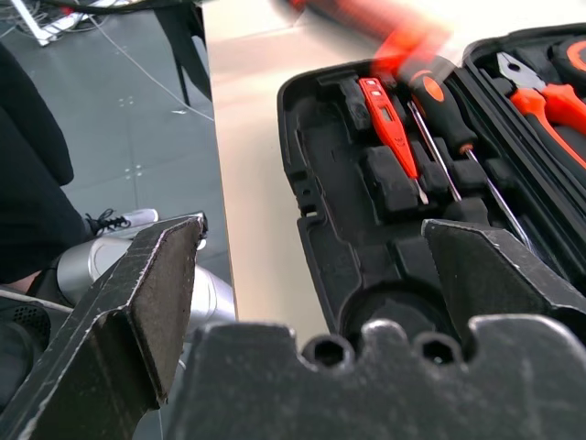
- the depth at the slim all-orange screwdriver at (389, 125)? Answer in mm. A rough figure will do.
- 256mm.
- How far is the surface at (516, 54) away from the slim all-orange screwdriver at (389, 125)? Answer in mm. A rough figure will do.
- 132mm.
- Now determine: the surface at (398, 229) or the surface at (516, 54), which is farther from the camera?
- The surface at (516, 54).
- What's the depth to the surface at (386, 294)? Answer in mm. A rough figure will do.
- 191mm.
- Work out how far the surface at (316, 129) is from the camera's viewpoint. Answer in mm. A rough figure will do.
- 285mm.
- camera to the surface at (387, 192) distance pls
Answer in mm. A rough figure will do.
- 221mm.
